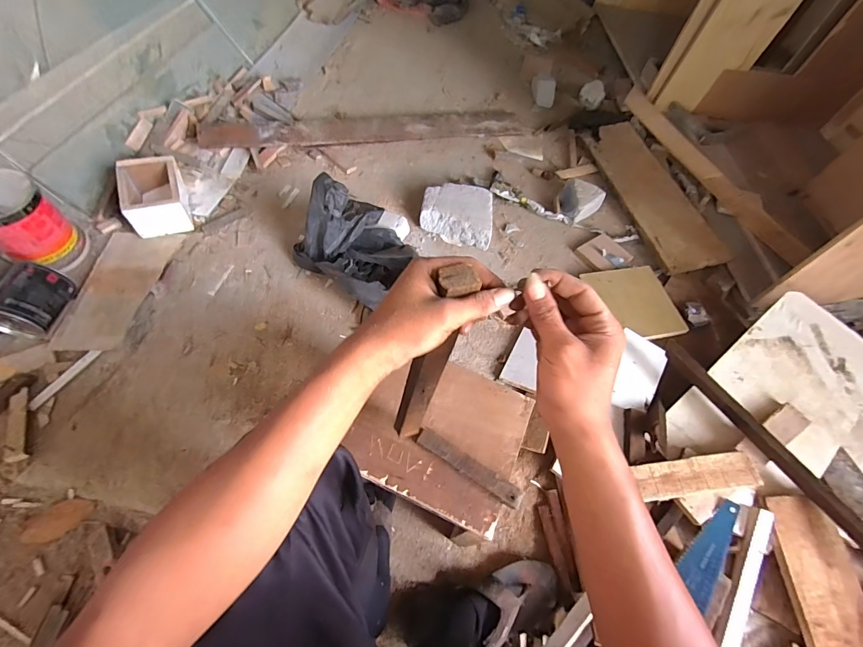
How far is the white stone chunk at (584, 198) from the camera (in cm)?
120.1
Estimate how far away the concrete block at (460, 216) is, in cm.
113.4
